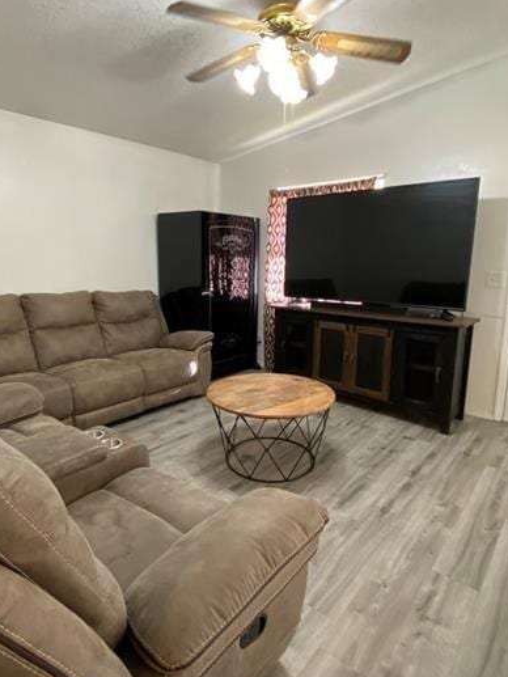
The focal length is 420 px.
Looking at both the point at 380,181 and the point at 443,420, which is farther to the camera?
the point at 380,181

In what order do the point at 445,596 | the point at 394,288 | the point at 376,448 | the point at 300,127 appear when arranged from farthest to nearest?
the point at 300,127 → the point at 394,288 → the point at 376,448 → the point at 445,596

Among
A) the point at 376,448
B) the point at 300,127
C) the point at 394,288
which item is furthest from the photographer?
the point at 300,127

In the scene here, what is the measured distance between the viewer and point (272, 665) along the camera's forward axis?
139 cm

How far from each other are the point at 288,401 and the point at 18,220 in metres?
2.62

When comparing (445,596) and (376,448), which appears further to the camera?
(376,448)

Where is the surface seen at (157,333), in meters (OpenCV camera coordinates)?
(-0.93, -0.05, 4.05)

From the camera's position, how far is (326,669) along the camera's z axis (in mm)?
1399

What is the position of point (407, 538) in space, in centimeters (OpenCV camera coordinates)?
(72, 95, 203)

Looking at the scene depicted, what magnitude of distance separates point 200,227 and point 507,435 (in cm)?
305

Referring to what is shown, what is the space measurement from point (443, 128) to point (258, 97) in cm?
152

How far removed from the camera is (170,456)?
2.77 m

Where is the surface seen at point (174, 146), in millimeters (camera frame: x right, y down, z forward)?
(-817, -1975, 4281)

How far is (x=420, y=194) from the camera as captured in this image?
3.27 meters

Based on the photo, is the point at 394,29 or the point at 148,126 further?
the point at 148,126

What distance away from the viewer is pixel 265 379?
2.82m

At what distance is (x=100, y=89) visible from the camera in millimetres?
3027

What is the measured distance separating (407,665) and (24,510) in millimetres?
1383

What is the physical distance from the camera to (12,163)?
3.23 m

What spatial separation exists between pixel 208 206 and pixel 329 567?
4.17 m

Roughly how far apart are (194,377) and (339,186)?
2281 mm

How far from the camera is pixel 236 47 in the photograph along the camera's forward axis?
2687 mm

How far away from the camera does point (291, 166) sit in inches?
172
